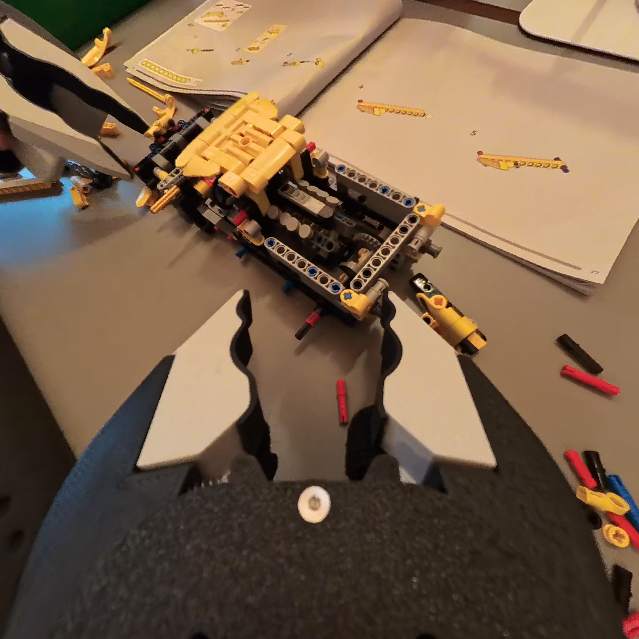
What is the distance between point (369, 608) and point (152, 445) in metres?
0.054

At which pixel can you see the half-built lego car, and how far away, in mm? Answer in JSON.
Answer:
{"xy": [276, 193], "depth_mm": 165}

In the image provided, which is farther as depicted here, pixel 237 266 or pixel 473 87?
pixel 473 87

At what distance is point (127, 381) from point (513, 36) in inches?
17.04

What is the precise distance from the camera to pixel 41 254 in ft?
0.775

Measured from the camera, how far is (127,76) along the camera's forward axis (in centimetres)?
31.8

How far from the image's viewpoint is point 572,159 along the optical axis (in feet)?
0.618

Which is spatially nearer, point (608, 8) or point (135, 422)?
point (135, 422)

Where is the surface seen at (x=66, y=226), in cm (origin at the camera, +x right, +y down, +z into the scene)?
(-23.0, -8.5, 24.4)

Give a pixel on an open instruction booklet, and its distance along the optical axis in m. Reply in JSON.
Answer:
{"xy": [484, 86], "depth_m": 0.224}

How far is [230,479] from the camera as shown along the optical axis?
0.202 feet

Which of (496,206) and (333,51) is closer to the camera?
(496,206)

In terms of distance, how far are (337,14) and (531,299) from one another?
334 mm

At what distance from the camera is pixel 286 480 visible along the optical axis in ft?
0.486

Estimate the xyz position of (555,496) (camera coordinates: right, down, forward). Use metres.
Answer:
(0.048, 0.036, 0.054)

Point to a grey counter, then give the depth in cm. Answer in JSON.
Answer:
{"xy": [104, 294], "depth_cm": 21.1}

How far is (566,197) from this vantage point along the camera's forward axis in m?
0.179

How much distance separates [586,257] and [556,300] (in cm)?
3.2

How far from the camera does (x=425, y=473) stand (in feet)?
0.210

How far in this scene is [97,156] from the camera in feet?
0.640
